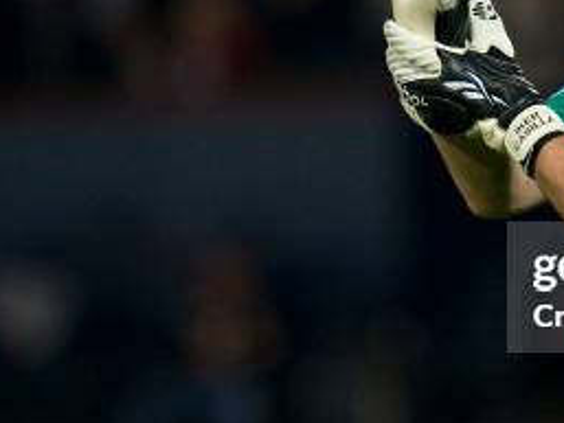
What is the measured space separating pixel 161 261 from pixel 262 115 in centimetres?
97

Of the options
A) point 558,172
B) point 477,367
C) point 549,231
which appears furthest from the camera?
point 477,367

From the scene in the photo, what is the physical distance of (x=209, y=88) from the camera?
1017 inches

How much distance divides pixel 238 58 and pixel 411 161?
107 inches

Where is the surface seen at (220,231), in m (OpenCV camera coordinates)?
(-0.32, 0.10, 25.55)

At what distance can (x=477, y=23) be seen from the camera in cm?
990

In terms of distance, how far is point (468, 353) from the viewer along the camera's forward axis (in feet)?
69.3

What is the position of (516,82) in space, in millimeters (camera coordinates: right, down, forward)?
(457, -252, 9458)

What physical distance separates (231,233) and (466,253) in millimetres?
3645

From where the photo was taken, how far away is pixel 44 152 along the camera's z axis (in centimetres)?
2658

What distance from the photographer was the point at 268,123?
83.7ft

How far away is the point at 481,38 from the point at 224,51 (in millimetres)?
16083

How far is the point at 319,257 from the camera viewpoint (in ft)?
81.8

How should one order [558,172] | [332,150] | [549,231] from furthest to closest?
[332,150] > [549,231] > [558,172]

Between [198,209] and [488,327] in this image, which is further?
[198,209]

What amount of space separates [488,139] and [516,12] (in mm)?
13237

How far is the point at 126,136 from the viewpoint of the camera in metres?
26.1

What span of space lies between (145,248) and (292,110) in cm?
106

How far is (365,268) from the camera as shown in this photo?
2460cm

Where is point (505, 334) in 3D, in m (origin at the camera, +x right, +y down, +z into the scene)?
(0.97, 0.53, 21.00)

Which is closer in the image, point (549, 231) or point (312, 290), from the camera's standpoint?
point (549, 231)

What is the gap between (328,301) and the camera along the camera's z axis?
24.1 metres

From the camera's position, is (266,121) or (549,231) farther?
(266,121)
